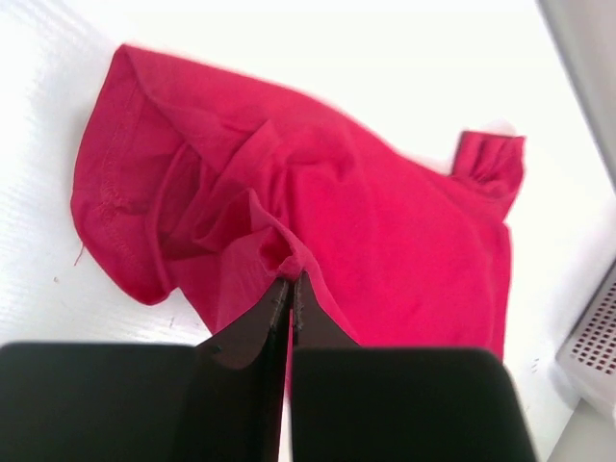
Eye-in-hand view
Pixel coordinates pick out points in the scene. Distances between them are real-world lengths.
est. distance pixel (549, 408) to pixel (112, 249):
31.3 inches
viewer distance to pixel (112, 249):
8.3 inches
estimated depth of pixel (233, 63):
8.9 inches
pixel (179, 336) minus pixel (66, 116) depth:
2.6 inches
depth to pixel (549, 408):
27.1 inches
far object pixel (193, 277) vs pixel (544, 174):
pixel (544, 174)
